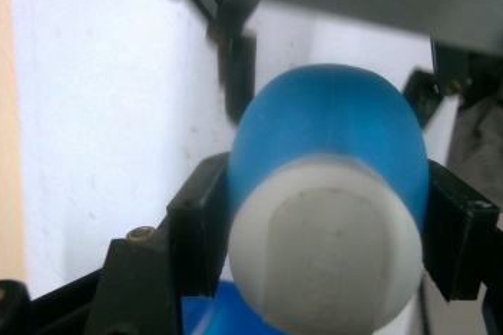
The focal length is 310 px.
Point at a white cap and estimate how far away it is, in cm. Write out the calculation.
Position in the image: (326, 249)
Endpoints: (259, 186), (392, 318)
Size in pixels = sqrt((392 - 259)**2 + (318 - 186)**2) = 187 px
Physical size ~ 4.0 cm
Depth = focal length * physical size / size in pixels = 310 * 4.0 / 187 = 6.6 cm
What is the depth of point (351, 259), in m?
0.063
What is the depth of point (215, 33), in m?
0.119
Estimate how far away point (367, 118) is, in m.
0.079
